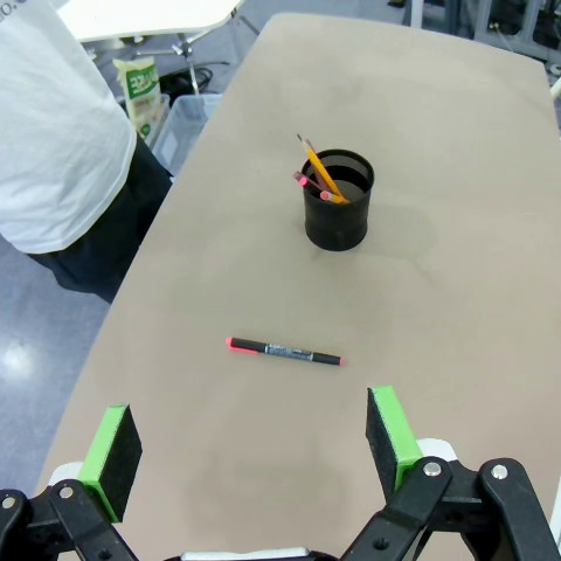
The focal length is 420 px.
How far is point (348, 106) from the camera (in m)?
0.641
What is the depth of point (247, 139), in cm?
64.1
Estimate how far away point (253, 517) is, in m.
0.410
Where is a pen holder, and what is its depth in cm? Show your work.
Pixel: (336, 227)
Edge pixels: (330, 249), (343, 149)
Size in the image = sqrt((343 - 330)^2 + (249 - 149)^2) = 101 px
Physical size ≈ 12.4 cm
Depth = focal length * physical size / size in the image = 420 * 12.4 / 101 = 51.6 cm
